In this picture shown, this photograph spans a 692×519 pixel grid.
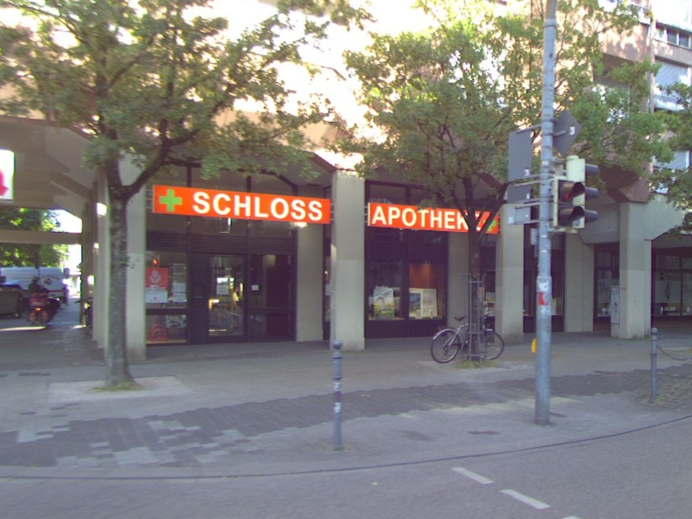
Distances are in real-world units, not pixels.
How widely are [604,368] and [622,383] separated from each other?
5.82ft

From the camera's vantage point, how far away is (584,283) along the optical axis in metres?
21.5

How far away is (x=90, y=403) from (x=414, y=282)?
1252 centimetres

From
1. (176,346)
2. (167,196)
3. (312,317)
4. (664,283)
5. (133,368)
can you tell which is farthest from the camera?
(664,283)

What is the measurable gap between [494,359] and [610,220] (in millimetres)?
10210

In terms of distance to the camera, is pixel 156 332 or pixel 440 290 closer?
pixel 156 332

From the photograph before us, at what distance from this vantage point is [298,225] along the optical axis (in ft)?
57.0

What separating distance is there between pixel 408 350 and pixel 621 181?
29.4 ft

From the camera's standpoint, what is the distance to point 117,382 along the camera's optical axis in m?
9.67

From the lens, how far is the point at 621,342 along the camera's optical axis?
54.1ft

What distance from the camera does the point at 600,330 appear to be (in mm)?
20892

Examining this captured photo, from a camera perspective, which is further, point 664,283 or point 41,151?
point 664,283

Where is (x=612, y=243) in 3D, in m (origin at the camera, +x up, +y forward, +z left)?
(0.58, 22.13, -9.69)

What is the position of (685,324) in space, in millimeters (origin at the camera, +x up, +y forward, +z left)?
(-2482, 23825, -13474)

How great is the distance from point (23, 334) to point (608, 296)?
19057 mm

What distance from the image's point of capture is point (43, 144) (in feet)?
52.2

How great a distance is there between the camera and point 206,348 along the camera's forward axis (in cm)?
1480

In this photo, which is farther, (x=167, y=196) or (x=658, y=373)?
(x=167, y=196)

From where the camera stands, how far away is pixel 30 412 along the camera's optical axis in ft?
25.6

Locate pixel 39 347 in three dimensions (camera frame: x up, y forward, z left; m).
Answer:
(-1.97, 15.09, 7.06)

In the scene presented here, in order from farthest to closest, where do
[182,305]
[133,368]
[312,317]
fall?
[312,317] → [182,305] → [133,368]

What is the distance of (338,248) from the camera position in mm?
14851

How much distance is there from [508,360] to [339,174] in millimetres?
5701
